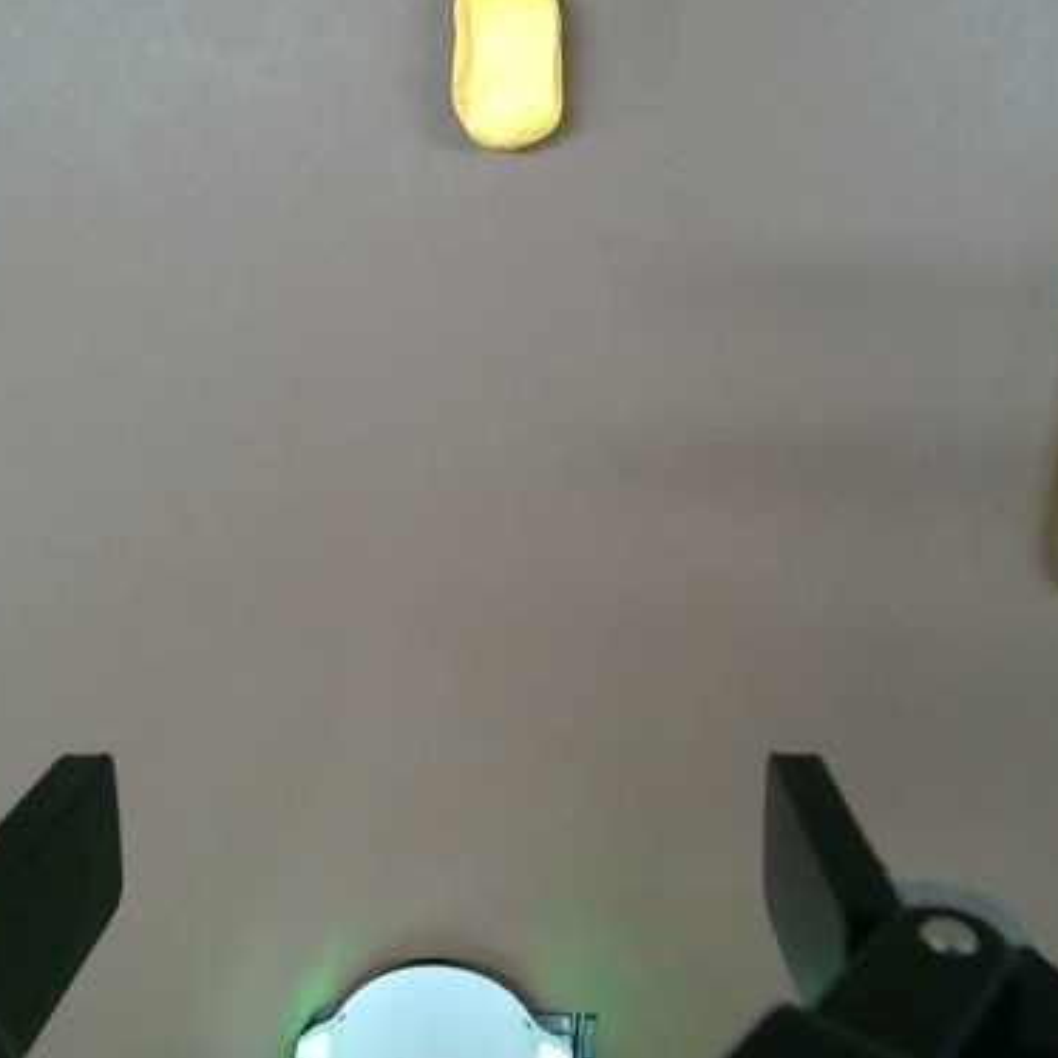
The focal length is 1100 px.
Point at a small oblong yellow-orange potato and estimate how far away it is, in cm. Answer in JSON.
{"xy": [509, 9], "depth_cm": 53.3}
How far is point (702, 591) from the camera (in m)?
0.66
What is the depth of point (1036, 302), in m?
0.62
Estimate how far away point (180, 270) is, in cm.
61.9
